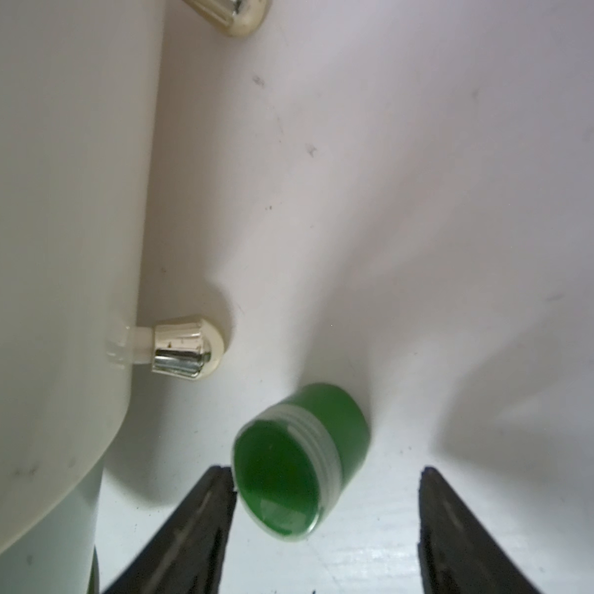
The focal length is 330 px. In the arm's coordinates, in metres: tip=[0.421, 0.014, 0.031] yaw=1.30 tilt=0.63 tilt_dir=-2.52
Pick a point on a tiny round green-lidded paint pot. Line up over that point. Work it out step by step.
Tiny round green-lidded paint pot: pixel (300, 448)
Going straight down, the gripper lands at: (318, 484)
Error right in the image ~ -0.001 m
Error up in the image ~ 0.012 m
Image right, in the arm's axes = (cos(yaw), sin(yaw)) = (cos(1.30), sin(1.30)) = (0.267, 0.964)
Image up, in the arm's axes = (-sin(yaw), cos(yaw)) = (-0.964, 0.267)
Move = error right * image right + error up * image up = -0.001 * (0.267, 0.964) + 0.012 * (-0.964, 0.267) = (-0.012, 0.002) m
New position = tip + move = (0.421, 0.014) + (-0.012, 0.002) = (0.409, 0.016) m
Distance to move = sqrt((-0.012)**2 + 0.002**2) = 0.012 m
Lined up to begin with (within 0.02 m)? 0.012 < 0.02, so yes
